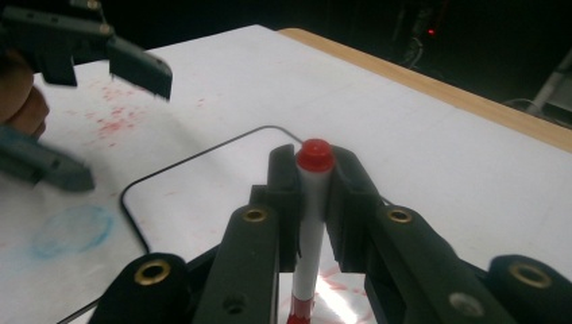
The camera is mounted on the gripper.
Query: Compute the depth of the spot at (x=317, y=68) in camera coordinates. [centimeters] Tell me briefly.
Result: About 42.5cm.
Query: At what distance from the camera does the spot at (x=261, y=49) appear? [centimeters] Tell me briefly.
Result: About 47.1cm.
Query: In this picture, how far from the camera is the spot at (x=49, y=77)? [centimeters] Tell me briefly.
Result: Roughly 17.4cm from the viewpoint.
Query: Depth to the spot at (x=178, y=159), please. [centimeters] Answer in a sentence.
Result: The camera is 26.3cm from the spot at (x=178, y=159).
Query: Judging by depth only, is the spot at (x=436, y=99) nearer to the viewer than the spot at (x=18, y=73)? Return a boolean.
Result: false
